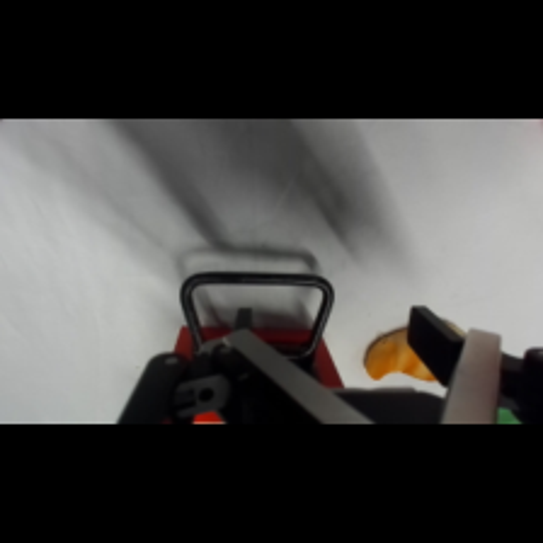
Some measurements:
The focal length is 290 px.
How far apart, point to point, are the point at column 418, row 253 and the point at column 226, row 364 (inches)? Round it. roughly 7 in
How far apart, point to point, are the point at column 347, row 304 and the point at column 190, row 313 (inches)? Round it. roughly 5 in
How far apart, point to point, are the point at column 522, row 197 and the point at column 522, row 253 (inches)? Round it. roughly 2 in
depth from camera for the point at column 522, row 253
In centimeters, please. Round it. roughly 24 cm
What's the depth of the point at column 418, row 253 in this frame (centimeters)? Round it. roughly 23 cm
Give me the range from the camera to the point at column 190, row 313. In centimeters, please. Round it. roughly 20 cm
